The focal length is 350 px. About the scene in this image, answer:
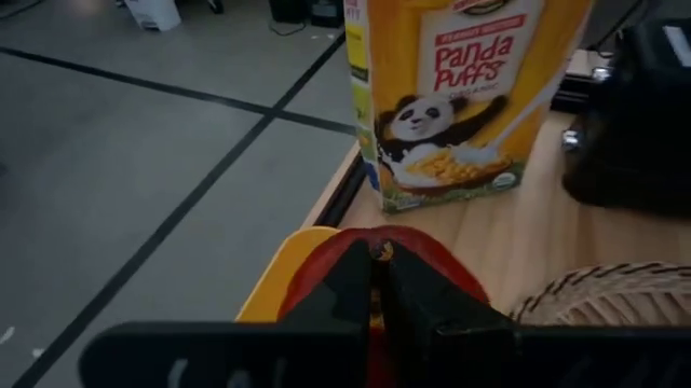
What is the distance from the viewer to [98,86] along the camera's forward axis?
2.43 meters

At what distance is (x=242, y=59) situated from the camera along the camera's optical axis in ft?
8.19

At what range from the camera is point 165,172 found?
5.831 ft

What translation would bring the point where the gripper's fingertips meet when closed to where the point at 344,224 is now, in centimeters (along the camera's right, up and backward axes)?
(-1.4, -1.3, -30.5)

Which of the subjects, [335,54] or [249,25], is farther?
[249,25]

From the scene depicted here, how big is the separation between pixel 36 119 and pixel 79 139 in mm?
499

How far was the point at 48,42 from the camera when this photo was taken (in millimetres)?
3006

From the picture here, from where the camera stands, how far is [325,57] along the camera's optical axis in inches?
93.83

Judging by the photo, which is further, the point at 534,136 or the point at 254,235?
the point at 254,235

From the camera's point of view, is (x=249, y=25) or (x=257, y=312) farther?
(x=249, y=25)

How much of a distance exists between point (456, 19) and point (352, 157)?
25.0 centimetres

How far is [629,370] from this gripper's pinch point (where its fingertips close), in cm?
7.6

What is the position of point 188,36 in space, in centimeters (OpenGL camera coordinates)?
(-130.8, 132.5, -284.3)

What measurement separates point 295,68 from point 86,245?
156.8 cm

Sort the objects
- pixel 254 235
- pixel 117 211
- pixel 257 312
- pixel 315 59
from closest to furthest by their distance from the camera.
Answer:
pixel 257 312, pixel 254 235, pixel 117 211, pixel 315 59

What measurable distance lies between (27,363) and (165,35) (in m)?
2.60

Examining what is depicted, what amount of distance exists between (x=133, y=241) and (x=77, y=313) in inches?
12.97

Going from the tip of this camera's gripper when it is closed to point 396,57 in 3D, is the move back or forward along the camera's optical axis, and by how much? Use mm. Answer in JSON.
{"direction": "forward", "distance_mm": 152}

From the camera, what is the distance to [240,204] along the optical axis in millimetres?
1588

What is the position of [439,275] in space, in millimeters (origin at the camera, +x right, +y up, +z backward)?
(21, -18, -79)

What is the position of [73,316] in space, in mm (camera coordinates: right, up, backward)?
(-1037, -451, -1308)

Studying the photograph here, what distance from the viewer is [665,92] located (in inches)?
11.46

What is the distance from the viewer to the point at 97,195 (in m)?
1.72

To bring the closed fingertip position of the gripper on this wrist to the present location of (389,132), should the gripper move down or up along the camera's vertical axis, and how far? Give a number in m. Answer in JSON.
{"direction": "up", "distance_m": 0.080}

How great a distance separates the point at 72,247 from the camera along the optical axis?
1524 mm

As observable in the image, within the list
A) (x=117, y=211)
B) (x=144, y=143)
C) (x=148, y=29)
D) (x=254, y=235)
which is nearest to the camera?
(x=254, y=235)

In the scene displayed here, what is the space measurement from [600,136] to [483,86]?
15.2 cm
